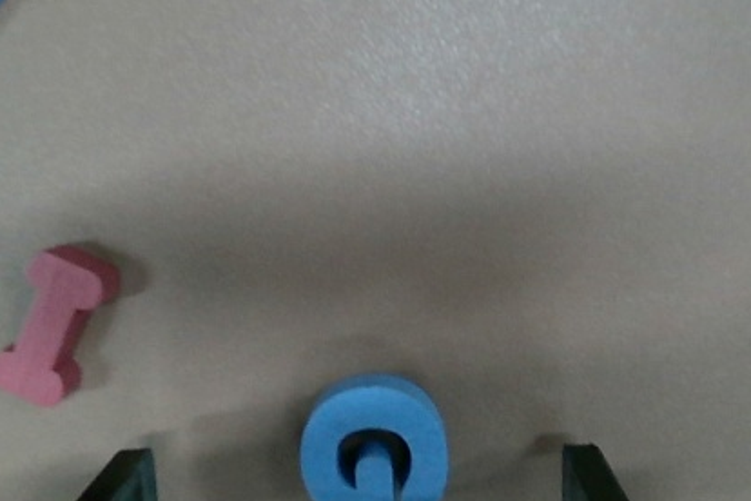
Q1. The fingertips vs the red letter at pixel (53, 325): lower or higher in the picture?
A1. lower

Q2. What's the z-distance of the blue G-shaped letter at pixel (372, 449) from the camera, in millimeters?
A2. 150

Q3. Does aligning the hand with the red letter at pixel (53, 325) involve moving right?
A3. no

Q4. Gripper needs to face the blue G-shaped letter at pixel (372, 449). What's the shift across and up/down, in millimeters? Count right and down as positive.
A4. [+3, -9]

